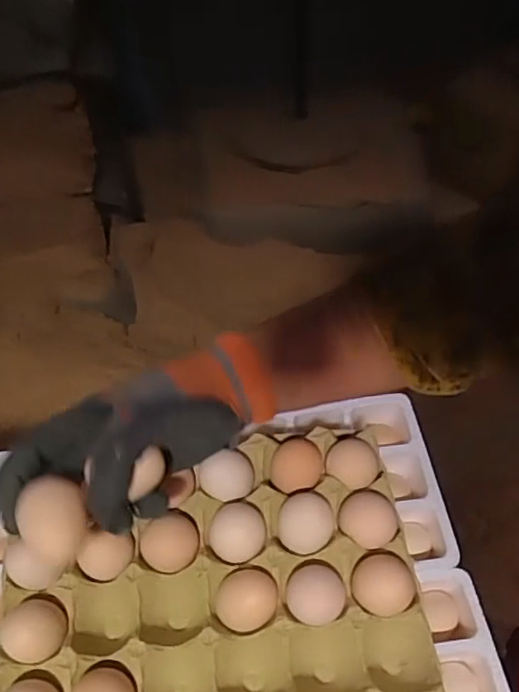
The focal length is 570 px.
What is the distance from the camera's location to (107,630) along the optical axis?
15.12 inches

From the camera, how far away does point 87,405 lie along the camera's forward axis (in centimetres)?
33.6

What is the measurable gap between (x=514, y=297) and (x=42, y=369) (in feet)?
4.549

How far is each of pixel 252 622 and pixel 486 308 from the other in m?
0.246

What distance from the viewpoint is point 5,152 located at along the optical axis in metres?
1.496

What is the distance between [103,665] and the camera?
342 mm

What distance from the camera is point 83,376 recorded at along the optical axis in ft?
4.973

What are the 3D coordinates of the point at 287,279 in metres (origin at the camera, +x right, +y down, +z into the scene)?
(0.087, -0.188, 1.983)

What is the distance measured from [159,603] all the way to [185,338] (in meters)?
1.501

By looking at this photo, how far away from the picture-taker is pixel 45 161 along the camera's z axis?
5.056 feet

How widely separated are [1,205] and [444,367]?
148.6cm

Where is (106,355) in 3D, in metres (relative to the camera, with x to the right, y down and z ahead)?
(-0.407, 0.045, 1.523)

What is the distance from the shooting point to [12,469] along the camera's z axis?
1.069 ft

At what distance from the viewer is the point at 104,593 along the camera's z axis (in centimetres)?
38.3

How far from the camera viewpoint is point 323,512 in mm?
404

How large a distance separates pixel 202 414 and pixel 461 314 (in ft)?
0.531

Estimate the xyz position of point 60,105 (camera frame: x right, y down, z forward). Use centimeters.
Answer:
(-46.8, -53.2, 147.2)
